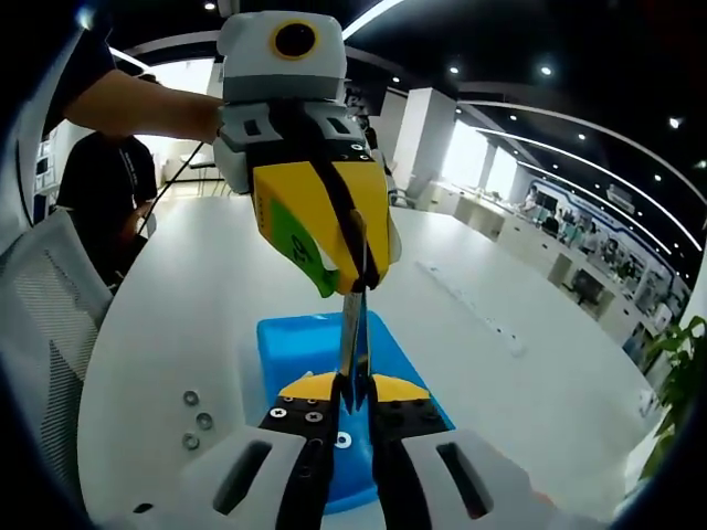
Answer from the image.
How far back from the lens is the blue container at (282, 343) in cm?
20.7 cm
How much depth separates the spot at pixel (498, 214) from the spot at pixel (384, 134) in cm?
133.5 cm
Distance between the white counter at (498, 377) and the blue container at (282, 343) please
[cm]
27.9 cm
The spot at pixel (498, 214) and the spot at pixel (281, 414): distance in cm?
305.5 cm
Estimate how far from the lens the white counter at (498, 377) is. [cm]
25.1 cm
Compared with the spot at pixel (536, 171), is the spot at pixel (337, 229) farther from the camera?
No
Which of the two, the spot at pixel (281, 414) or the spot at pixel (422, 261), is further from the camera?
The spot at pixel (422, 261)
What is the distance between the camera and the spot at pixel (376, 271) in cm?
6.8 cm
